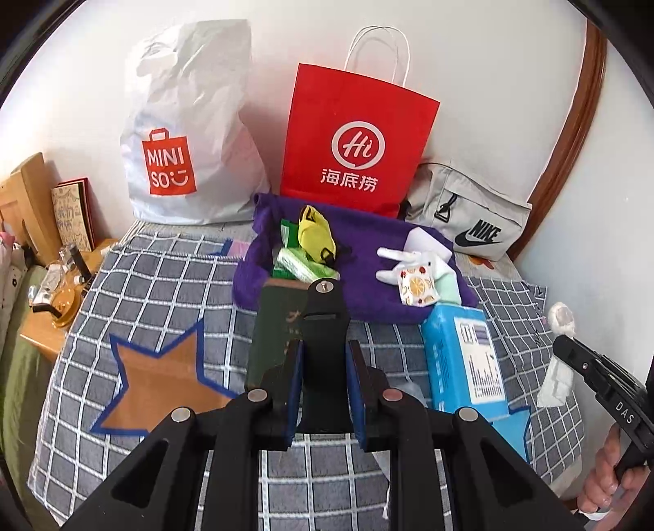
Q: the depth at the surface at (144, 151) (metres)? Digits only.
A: 0.251
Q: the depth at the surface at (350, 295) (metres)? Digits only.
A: 0.310
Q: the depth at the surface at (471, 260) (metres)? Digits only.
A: 0.499
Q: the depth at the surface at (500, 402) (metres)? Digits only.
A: 0.218
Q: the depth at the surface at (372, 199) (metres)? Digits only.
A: 0.429
